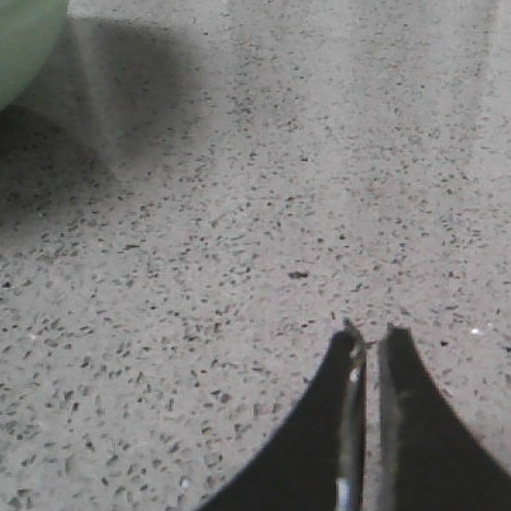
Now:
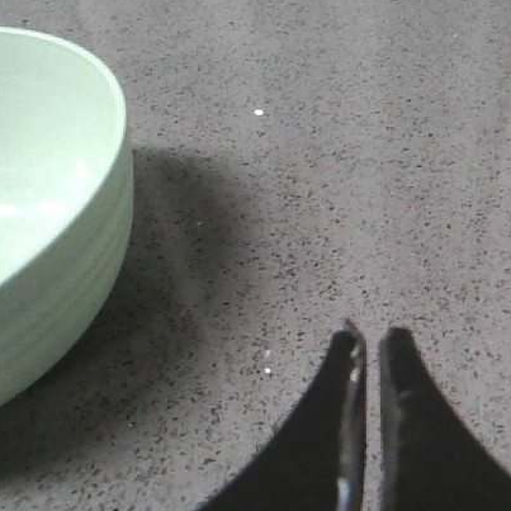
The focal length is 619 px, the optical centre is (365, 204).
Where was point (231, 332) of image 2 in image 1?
[172, 151]
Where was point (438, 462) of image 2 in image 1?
on the gripper
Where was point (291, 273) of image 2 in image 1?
[245, 111]
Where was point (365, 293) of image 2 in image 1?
[328, 130]
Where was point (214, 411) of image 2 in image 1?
[144, 208]
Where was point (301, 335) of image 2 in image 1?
[252, 157]
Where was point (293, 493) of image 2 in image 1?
on the gripper
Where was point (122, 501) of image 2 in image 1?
[17, 277]
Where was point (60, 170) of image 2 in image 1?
out of view
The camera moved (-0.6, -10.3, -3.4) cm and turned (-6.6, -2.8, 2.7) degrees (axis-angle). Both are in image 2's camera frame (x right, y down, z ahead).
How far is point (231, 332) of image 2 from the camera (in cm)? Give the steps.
In image 1: (172, 151)
Lens distortion: small
Without the rotation = (172, 151) rotated by (6.6, 2.8, -2.7) degrees = (198, 88)
Disparity in y = 88 - 332 = -244 px
Pixels from centre = 88 - 204 = -116 px
Depth = (focal length * move down - pixels from centre * move ahead) / disparity = (619 * (-10.3) - (-116) * (-3.4)) / (-244) = (-6375.7 - 394.4) / (-244) = -6770.1 / (-244) = 27.7 cm
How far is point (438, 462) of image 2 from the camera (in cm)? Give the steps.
In image 1: it moves with the camera, so can't triangulate
Estimated depth: about 7.3 cm
